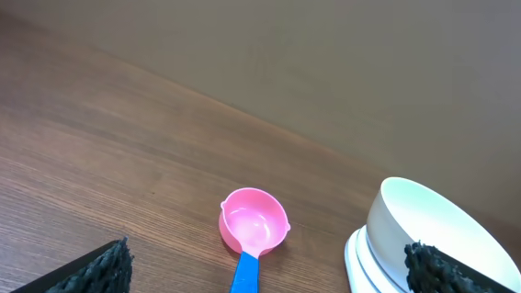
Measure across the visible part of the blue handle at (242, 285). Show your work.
Actual size ≈ 2.4 cm
Edge pixels: (231, 284), (258, 287)
Apparent size = √((258 - 231)² + (287 - 284)²) = 27 px
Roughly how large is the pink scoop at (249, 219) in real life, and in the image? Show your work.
Actual size ≈ 7.2 cm
Edge pixels: (227, 197), (275, 245)
Apparent size = √((275 - 227)² + (245 - 197)²) = 68 px
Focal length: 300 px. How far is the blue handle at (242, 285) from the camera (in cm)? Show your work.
Distance from the camera = focal length × actual size / apparent size = 300 × 2.4 / 27 = 26.7 cm
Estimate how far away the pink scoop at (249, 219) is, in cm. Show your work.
Distance from the camera = focal length × actual size / apparent size = 300 × 7.2 / 68 = 31.8 cm
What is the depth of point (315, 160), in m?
0.571
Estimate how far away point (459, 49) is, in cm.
53.3
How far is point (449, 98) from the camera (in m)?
0.581
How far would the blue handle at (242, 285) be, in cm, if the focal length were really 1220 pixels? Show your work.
Distance from the camera = focal length × actual size / apparent size = 1220 × 2.4 / 27 = 108.4 cm
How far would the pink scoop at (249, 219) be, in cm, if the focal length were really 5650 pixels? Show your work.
Distance from the camera = focal length × actual size / apparent size = 5650 × 7.2 / 68 = 598.2 cm
